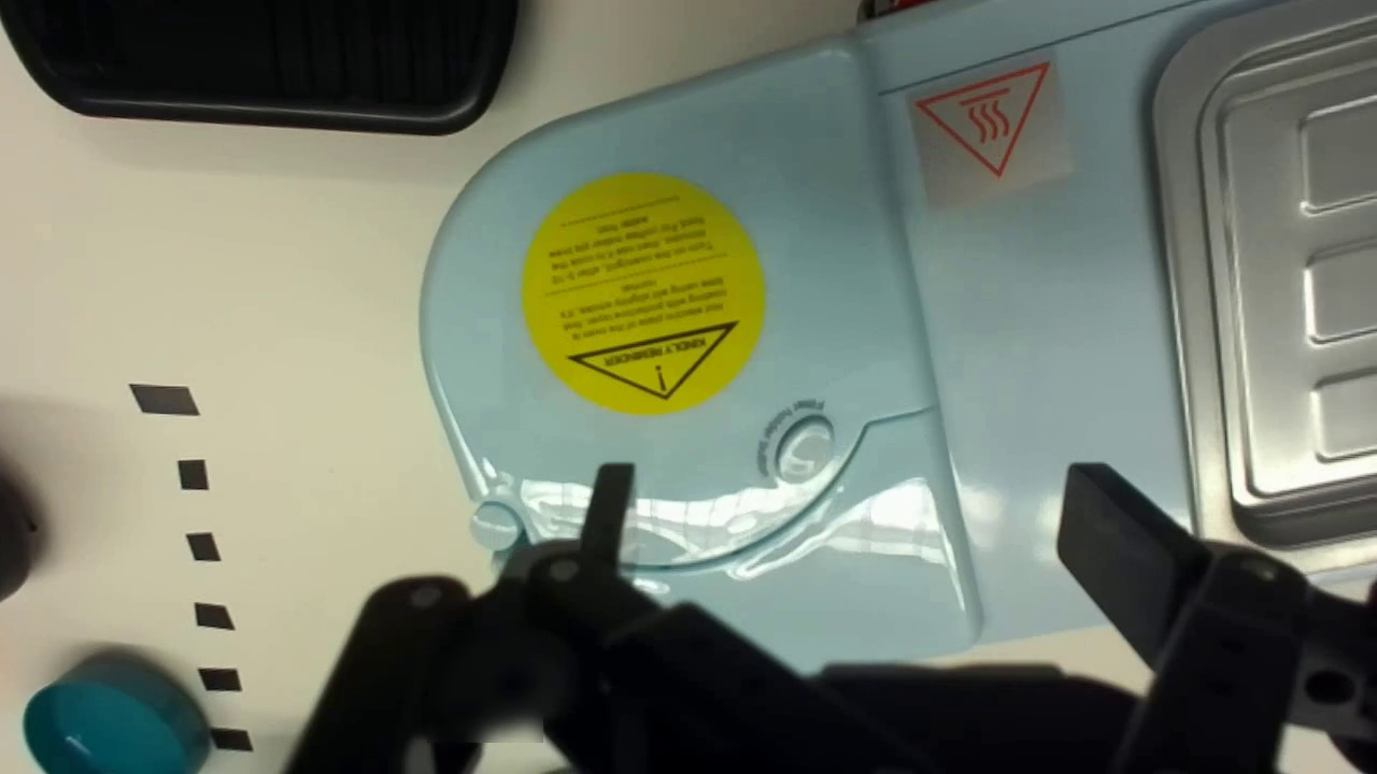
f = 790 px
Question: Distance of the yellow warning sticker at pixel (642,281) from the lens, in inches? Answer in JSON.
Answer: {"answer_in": 8.0}

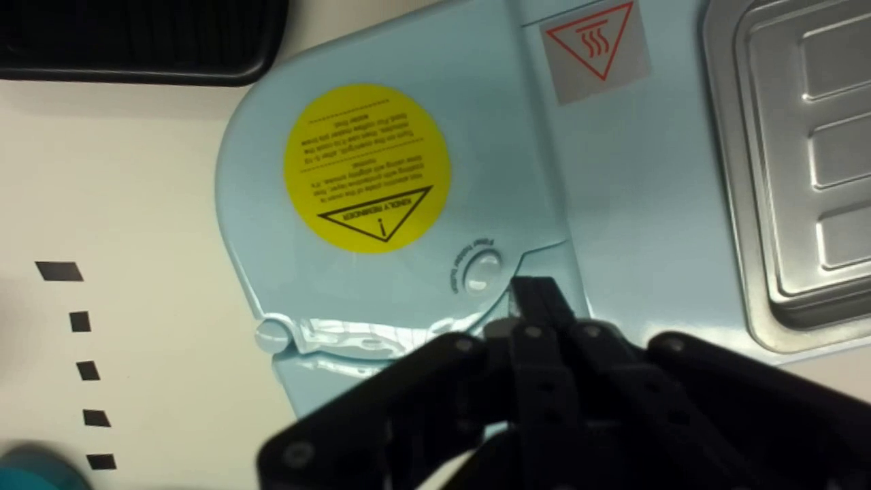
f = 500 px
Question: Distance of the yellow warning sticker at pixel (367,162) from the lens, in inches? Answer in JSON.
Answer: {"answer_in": 7.5}

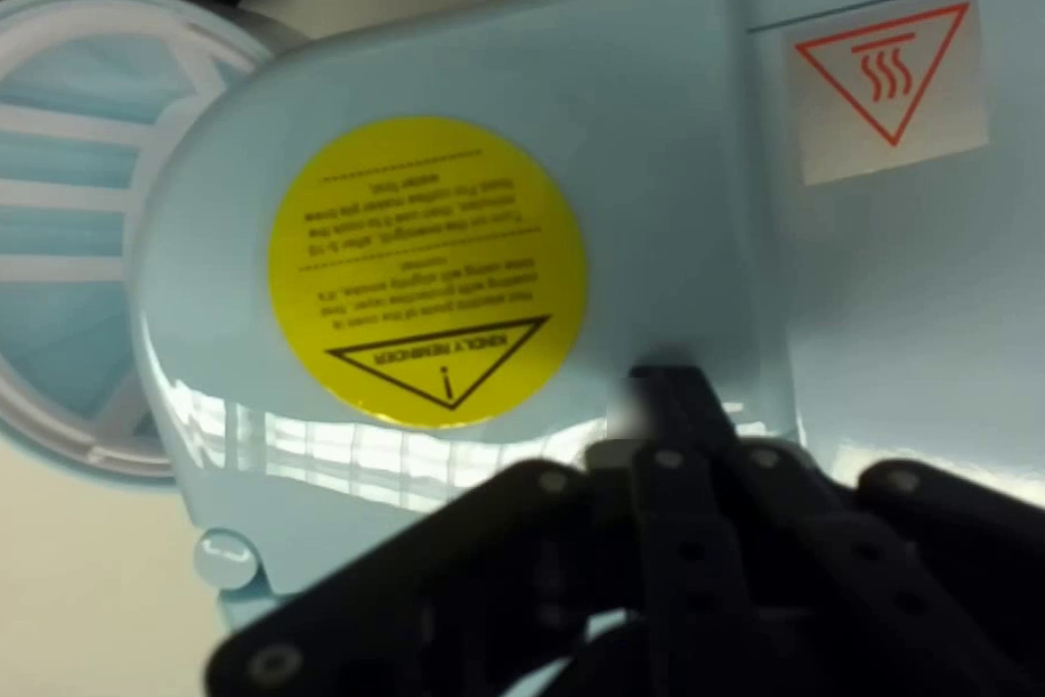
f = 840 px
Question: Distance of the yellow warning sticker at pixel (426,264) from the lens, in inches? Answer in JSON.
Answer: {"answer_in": 6.5}

